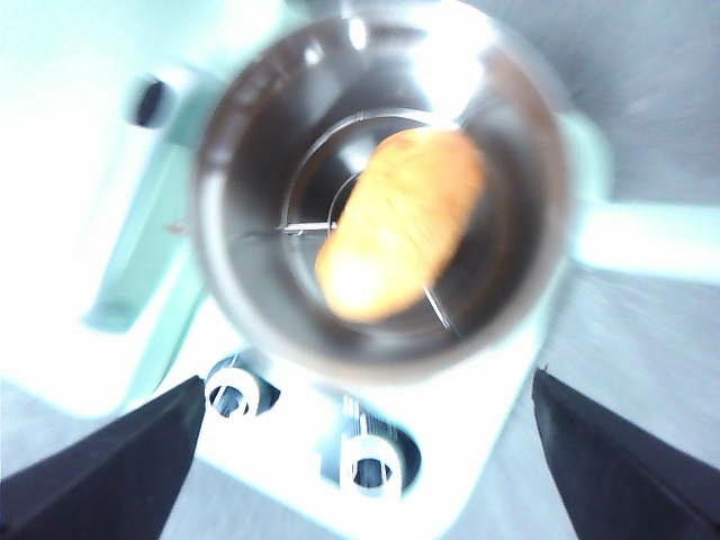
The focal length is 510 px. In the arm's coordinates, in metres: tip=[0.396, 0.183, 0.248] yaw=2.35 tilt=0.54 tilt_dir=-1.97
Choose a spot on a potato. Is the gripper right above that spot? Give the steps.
Potato: pixel (396, 239)
Spot straight below the gripper: (414, 367)
Gap right in the image ≈ -0.006 m
Gap up in the image ≈ 0.051 m
Image right, in the arm's axes = (cos(yaw), sin(yaw)) = (cos(2.35), sin(2.35)) = (-0.703, 0.711)
Image up, in the arm's axes = (-sin(yaw), cos(yaw)) = (-0.711, -0.703)
Move = gap right × image right + gap up × image up = -0.006 × (-0.703, 0.711) + 0.051 × (-0.711, -0.703) = (-0.032, -0.040) m
Goal = tip + move = (0.396, 0.183) + (-0.032, -0.040) = (0.364, 0.143) m
Distance to move = √((-0.032)² + (-0.040)²) = 0.051 m
Lined up (within 0.02 m)? 0.051 ≥ 0.02, so no
